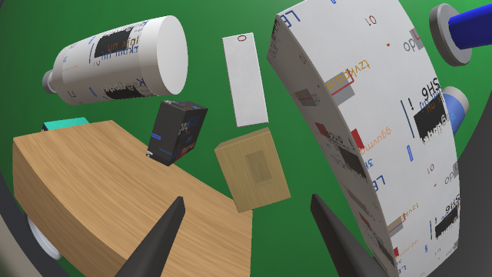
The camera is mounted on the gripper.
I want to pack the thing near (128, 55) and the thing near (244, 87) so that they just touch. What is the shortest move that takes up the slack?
0.037 m
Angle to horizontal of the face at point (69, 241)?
0°
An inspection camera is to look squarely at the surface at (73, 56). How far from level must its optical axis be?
75°
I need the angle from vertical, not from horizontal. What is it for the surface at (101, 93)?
33°
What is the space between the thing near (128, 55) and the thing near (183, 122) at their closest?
0.006 m
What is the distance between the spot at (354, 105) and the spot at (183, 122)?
0.104 m
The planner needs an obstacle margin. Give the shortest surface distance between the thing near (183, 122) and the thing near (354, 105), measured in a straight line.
0.072 m
